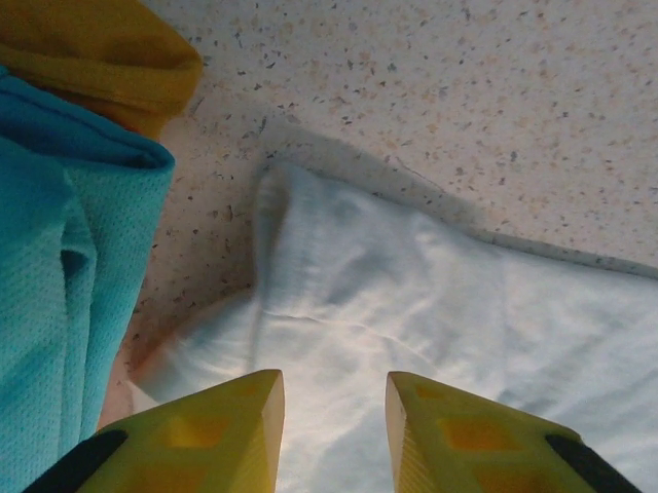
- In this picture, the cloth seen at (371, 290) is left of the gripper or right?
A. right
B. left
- A
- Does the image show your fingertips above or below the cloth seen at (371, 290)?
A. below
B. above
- A
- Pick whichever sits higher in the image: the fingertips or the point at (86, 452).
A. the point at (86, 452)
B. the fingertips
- B
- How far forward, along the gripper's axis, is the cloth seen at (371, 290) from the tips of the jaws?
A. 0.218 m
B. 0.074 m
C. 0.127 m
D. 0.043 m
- B
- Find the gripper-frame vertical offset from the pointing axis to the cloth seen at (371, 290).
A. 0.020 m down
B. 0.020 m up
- A
